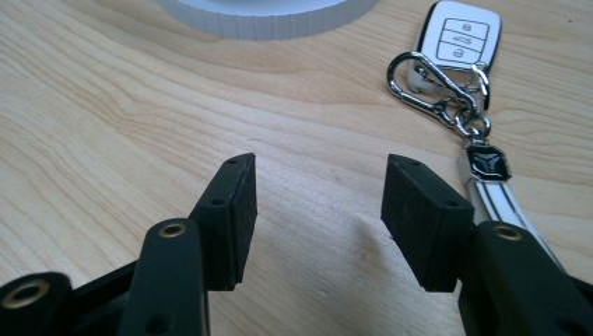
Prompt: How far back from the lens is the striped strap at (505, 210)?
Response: ~11.1 cm

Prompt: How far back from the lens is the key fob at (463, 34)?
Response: ~15.4 cm

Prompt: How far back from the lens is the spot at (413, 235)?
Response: ~8.0 cm

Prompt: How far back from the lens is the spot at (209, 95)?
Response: ~15.4 cm

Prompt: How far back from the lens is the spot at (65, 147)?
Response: ~13.9 cm

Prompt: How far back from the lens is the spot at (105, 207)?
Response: ~12.3 cm

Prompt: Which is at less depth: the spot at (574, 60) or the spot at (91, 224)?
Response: the spot at (91, 224)

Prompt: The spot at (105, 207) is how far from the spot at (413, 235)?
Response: ~11.7 cm

